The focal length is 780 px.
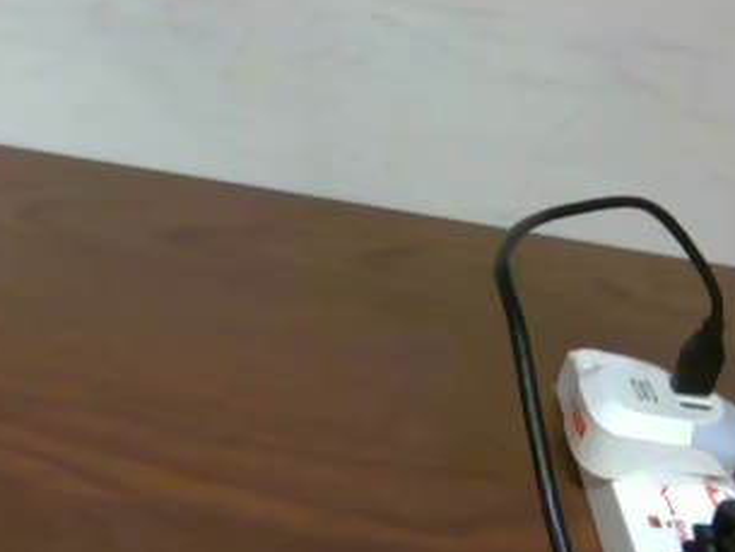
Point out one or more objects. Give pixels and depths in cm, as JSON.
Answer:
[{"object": "socket", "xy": [656, 524], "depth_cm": 32.4}]

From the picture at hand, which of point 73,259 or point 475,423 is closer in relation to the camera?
point 475,423

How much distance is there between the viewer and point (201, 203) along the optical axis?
0.58 m

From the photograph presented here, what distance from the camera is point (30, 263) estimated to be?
0.46m

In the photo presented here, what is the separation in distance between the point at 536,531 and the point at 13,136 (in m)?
0.49

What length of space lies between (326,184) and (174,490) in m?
0.35

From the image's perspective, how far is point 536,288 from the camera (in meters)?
0.54

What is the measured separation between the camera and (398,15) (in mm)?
566

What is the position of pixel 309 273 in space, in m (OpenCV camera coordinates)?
(-0.039, -0.001, 0.510)

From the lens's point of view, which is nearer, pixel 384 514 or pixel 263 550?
pixel 263 550

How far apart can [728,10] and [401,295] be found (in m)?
0.30

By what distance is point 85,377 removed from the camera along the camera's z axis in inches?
14.91

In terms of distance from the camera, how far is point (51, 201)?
21.37 inches

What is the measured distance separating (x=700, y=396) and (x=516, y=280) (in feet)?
0.66

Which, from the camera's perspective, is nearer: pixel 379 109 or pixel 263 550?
pixel 263 550

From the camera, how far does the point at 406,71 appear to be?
1.915 ft

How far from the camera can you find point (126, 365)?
39.2 centimetres

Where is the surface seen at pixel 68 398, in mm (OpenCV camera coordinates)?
(-144, 59, 362)
